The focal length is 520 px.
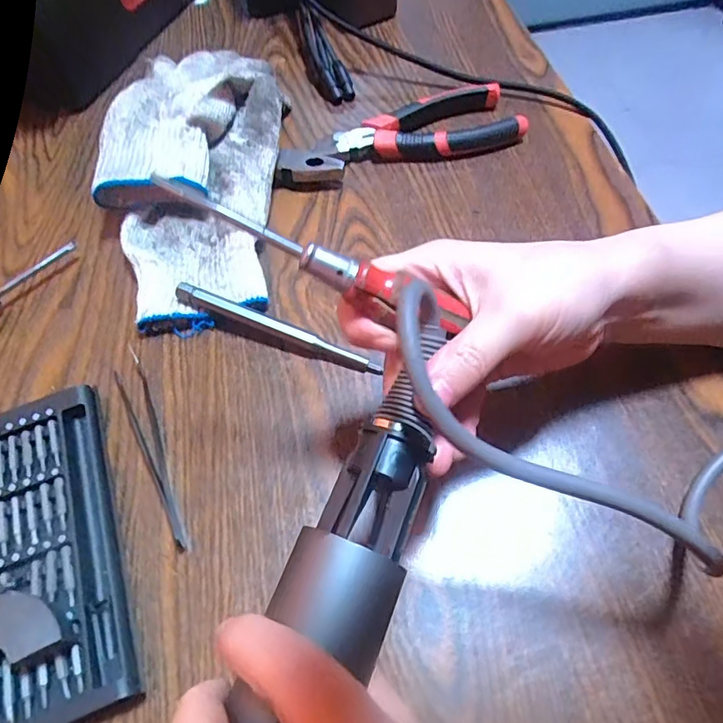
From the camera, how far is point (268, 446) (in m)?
0.280

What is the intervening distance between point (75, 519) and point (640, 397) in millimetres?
298

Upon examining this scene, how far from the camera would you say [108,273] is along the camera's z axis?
34.4 cm

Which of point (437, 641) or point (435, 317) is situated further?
point (437, 641)

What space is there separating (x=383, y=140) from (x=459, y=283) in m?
0.224

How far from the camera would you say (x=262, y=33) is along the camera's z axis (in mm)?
498

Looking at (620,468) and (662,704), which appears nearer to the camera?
(662,704)

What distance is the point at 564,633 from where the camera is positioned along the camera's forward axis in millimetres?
229

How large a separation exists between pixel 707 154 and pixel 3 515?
1.796 meters

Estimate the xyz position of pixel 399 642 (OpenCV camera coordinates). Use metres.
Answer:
(0.017, 0.124, 0.229)

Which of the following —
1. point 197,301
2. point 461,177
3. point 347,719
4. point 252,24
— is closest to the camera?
point 347,719

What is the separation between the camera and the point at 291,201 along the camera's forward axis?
0.376 m

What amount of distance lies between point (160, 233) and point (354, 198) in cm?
13.6

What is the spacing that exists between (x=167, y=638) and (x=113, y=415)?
0.120m

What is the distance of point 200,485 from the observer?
10.61 inches

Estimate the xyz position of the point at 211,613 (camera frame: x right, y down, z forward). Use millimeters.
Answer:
(-69, 116, 239)

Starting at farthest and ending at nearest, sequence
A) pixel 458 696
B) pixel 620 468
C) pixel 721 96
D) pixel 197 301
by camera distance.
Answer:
1. pixel 721 96
2. pixel 197 301
3. pixel 620 468
4. pixel 458 696

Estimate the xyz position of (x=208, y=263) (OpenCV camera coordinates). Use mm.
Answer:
(-98, -63, 331)

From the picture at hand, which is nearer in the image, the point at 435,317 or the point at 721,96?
the point at 435,317

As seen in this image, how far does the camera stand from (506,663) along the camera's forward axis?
22.4cm

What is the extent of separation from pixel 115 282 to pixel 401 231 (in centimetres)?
19.2

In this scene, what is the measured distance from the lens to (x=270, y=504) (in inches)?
10.35

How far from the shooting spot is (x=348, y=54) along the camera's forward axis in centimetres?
47.7
